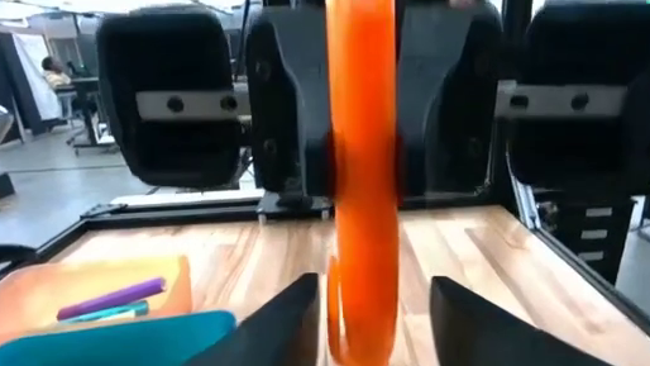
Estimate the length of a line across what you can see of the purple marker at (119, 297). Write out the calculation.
Real size ≈ 12.0 cm
Endpoints: (57, 318), (165, 282)
Size in the image = √((165 - 57)² + (318 - 282)²) = 114 px
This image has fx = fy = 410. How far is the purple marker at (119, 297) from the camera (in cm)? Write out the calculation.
Distance from the camera = focal length · real size / size in the image = 410 · 12.0 / 114 = 43.2 cm
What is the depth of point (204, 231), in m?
0.69
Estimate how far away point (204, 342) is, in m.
0.35
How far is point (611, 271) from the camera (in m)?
0.77
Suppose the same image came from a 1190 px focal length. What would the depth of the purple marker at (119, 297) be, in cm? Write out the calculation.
Distance from the camera = focal length · real size / size in the image = 1190 · 12.0 / 114 = 125.3 cm
